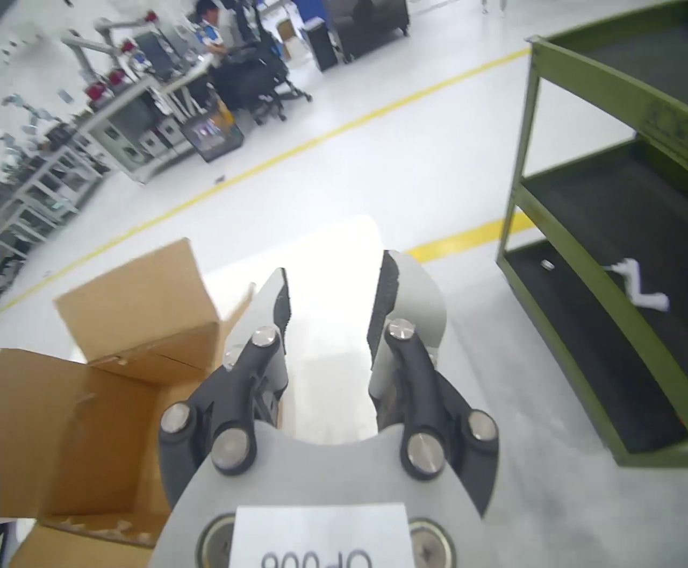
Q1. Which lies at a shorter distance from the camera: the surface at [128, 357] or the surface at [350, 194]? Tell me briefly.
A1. Looks like the surface at [128, 357].

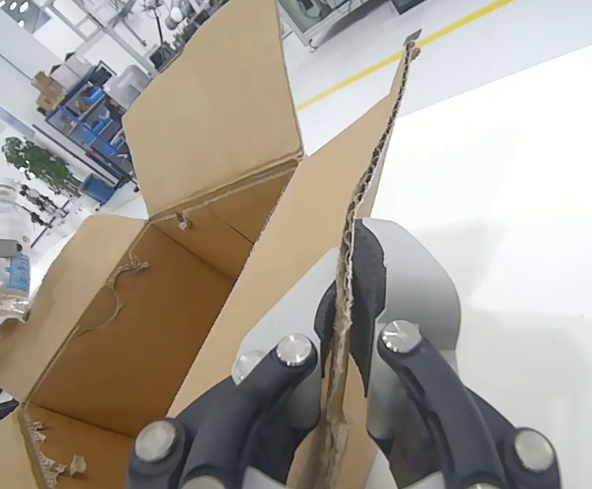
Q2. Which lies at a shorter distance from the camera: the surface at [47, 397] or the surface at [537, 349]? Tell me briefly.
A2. Looks like the surface at [537, 349].

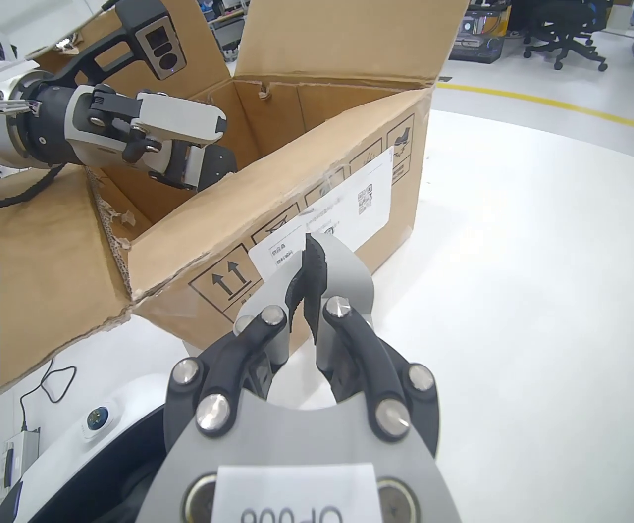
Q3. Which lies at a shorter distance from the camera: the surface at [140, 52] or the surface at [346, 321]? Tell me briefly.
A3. Looks like the surface at [346, 321].

